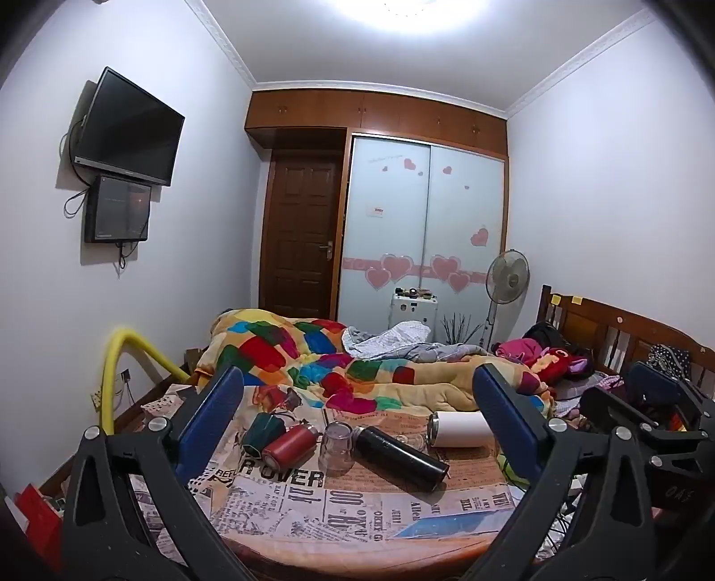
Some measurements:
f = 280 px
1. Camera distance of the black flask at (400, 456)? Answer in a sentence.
Looking through the camera, the black flask at (400, 456) is about 0.44 metres away.
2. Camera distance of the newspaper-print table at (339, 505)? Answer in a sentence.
Looking through the camera, the newspaper-print table at (339, 505) is about 0.37 metres away.
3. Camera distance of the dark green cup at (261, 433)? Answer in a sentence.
Looking through the camera, the dark green cup at (261, 433) is about 0.47 metres away.
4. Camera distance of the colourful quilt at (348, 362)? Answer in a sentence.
Looking through the camera, the colourful quilt at (348, 362) is about 1.11 metres away.
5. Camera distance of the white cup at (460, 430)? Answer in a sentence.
Looking through the camera, the white cup at (460, 430) is about 0.50 metres away.
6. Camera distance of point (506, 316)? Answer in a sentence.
Looking through the camera, point (506, 316) is about 2.26 metres away.
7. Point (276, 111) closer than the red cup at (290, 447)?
No.
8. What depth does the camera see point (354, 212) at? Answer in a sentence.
Looking through the camera, point (354, 212) is about 2.38 metres away.
